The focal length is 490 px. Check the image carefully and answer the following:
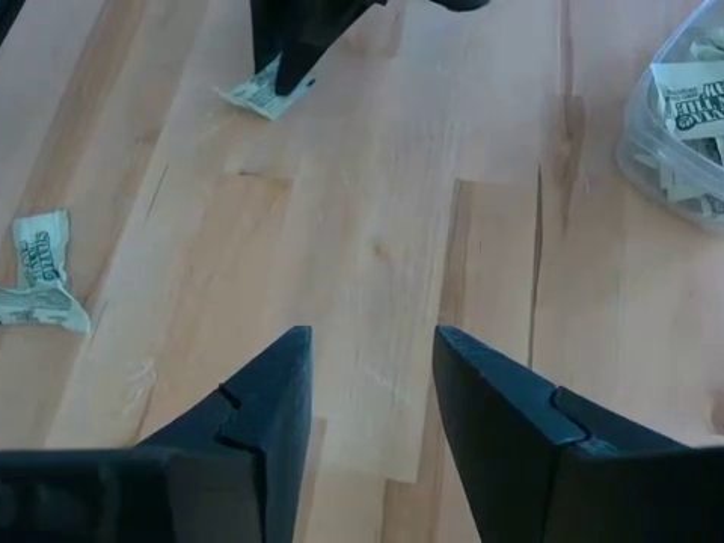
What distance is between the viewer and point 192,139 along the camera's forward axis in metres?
0.29

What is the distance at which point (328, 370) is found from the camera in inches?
9.25

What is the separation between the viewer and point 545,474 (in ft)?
0.21

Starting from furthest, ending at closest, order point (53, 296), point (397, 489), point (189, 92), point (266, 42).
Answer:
point (189, 92) > point (266, 42) > point (53, 296) > point (397, 489)

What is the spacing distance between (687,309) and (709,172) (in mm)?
63

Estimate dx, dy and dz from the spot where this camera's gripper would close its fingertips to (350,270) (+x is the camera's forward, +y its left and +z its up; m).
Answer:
(0.143, 0.011, 0.018)

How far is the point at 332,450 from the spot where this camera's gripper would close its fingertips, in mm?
130

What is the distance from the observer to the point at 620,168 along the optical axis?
26.4 centimetres

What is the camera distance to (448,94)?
0.29 m

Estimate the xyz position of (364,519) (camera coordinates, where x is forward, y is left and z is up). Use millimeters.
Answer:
(211, -1, -106)

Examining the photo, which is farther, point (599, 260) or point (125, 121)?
point (125, 121)

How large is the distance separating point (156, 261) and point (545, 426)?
0.779 feet

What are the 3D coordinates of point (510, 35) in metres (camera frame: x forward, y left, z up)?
(0.303, -0.090, 0.144)

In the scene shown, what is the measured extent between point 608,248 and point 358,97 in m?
0.16

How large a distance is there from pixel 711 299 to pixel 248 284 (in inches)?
8.80

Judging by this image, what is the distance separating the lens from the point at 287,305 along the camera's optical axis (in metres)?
0.25

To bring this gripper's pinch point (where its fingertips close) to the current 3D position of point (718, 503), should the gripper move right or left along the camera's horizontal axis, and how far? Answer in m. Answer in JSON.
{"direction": "right", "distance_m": 0.024}

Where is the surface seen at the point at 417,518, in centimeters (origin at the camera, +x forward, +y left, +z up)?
(21.1, -2.3, -10.5)

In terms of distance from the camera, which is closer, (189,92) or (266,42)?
(266,42)

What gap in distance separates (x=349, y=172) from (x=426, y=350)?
0.11 meters

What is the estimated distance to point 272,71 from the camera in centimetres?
29.1

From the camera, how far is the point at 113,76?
0.31m

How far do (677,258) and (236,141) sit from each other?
24.2cm

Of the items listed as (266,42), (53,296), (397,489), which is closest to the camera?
(397,489)

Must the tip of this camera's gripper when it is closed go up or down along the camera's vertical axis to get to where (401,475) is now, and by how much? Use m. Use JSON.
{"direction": "down", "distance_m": 0.071}

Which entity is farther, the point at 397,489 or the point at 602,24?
the point at 602,24

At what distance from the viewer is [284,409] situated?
0.07 m
